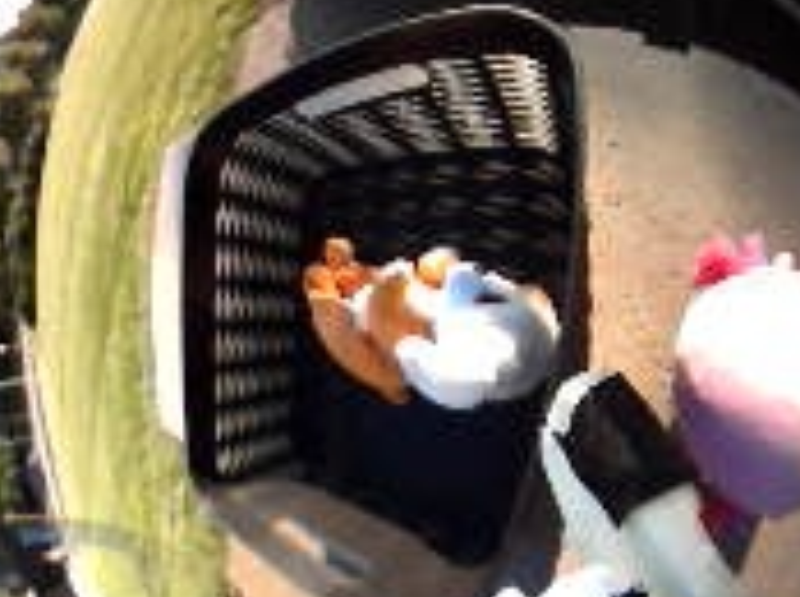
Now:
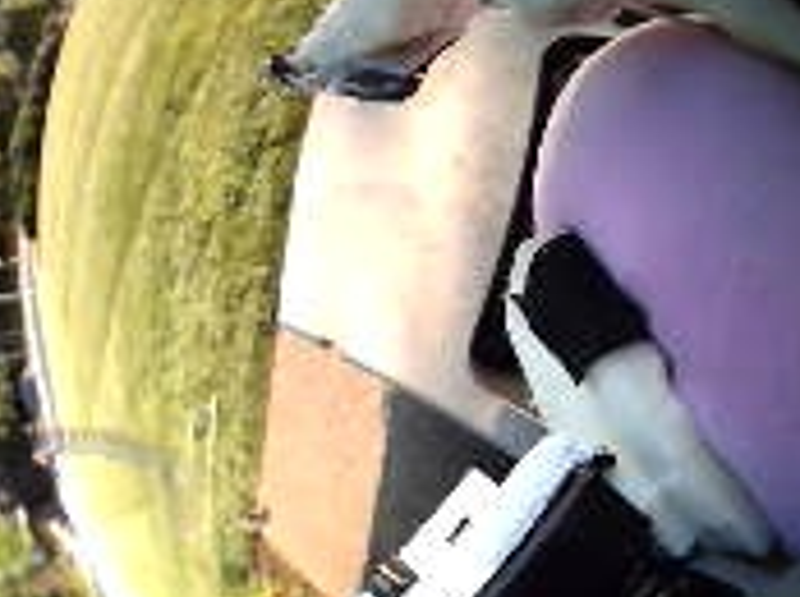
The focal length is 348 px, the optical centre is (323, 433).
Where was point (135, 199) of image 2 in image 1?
[106, 296]
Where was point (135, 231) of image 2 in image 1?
[109, 326]
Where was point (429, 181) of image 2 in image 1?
hidden
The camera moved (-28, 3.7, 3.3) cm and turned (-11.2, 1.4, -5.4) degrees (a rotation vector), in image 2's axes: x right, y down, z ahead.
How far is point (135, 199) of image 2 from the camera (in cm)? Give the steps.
Same point in image 1: (106, 296)
Lens distortion: too large to triangulate
Depth ≈ 215.0 cm
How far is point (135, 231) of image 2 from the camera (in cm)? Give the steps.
Same point in image 1: (109, 326)
Lens distortion: too large to triangulate
Depth ≈ 226.8 cm
